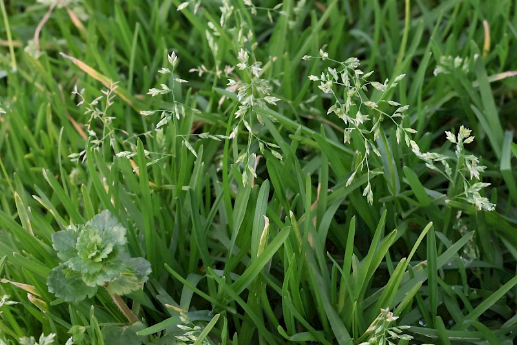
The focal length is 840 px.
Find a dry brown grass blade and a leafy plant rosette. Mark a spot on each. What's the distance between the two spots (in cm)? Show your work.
Dry brown grass blade: pixel (105, 82), depth ≈ 41.6 cm
Leafy plant rosette: pixel (95, 260), depth ≈ 30.4 cm
Offset in the image plane ≈ 7.8 cm
Depth offset = 41.6 - 30.4 = 11.2 cm
Total distance = √(offset in the image plane² + depth offset²) = √(7.8² + 11.2²) = 13.6 cm
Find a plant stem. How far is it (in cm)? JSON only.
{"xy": [123, 308], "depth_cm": 32.7}
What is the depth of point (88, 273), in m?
0.309
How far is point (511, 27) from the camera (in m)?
0.419
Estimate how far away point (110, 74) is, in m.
0.418
